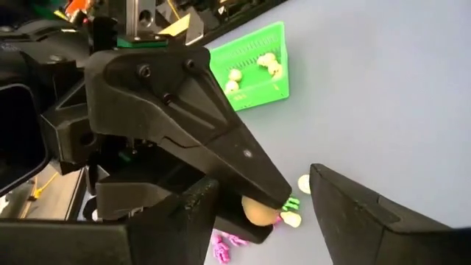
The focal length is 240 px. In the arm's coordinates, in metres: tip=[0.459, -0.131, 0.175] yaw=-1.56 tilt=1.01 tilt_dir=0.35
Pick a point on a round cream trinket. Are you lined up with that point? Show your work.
Round cream trinket: pixel (257, 212)
Where the gripper would land if lowered vertically: (259, 176)
Offset right in the image ~ 0.004 m
Offset up in the image ~ -0.019 m
Image right, in the arm's axes = (cos(yaw), sin(yaw)) = (cos(-1.56), sin(-1.56)) = (0.011, -1.000)
Image up, in the arm's axes = (-sin(yaw), cos(yaw)) = (1.000, 0.011)
Move = offset right * image right + offset up * image up = 0.004 * (0.011, -1.000) + (-0.019) * (1.000, 0.011) = (-0.019, -0.004) m
Goal = tip + move = (0.459, -0.131) + (-0.019, -0.004) = (0.440, -0.135) m
Length of the move = sqrt((-0.019)**2 + (-0.004)**2) = 0.019 m
Lined up (within 0.02 m)? 0.019 < 0.02, so yes
